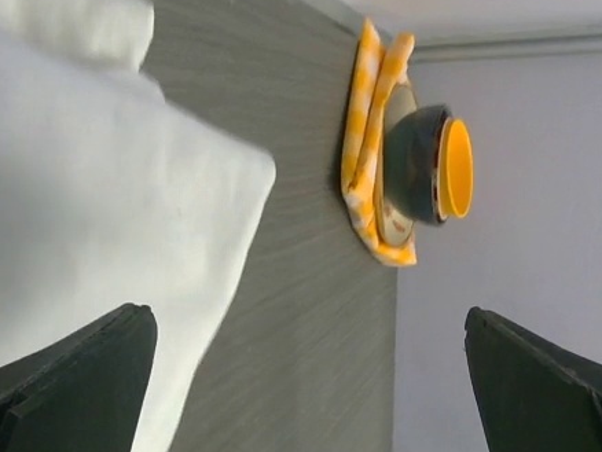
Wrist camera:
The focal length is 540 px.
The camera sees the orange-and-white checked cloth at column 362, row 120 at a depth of 54.9 centimetres.
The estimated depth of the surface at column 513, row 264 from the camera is 75.6 centimetres.
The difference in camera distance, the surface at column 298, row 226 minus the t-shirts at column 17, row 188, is 28.6 centimetres.
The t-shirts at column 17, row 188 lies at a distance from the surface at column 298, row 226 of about 30.1 centimetres.
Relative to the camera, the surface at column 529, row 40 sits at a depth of 70.5 centimetres.
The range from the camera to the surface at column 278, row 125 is 42.8 centimetres.
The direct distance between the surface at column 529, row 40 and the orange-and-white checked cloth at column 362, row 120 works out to 31.7 centimetres.
